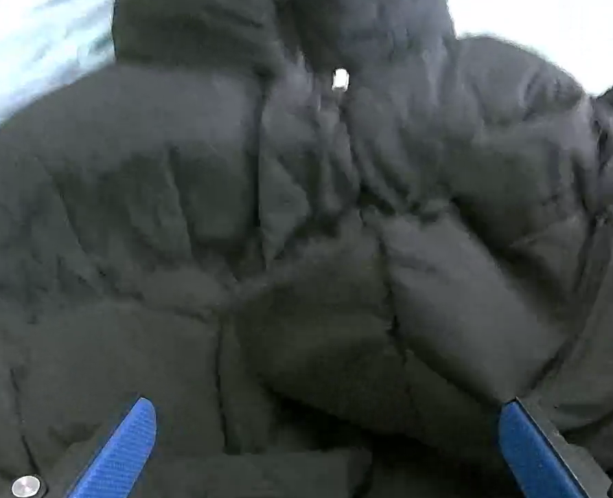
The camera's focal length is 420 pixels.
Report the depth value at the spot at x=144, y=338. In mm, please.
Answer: Approximately 176 millimetres.
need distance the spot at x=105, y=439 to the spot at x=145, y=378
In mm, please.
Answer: Somewhere around 91 millimetres.
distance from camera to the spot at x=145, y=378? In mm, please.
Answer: Depth: 166 millimetres.
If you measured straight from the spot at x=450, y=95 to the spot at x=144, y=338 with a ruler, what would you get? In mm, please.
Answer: I'd say 206 millimetres.
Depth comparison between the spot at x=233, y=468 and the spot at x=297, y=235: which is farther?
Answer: The spot at x=297, y=235, by depth.
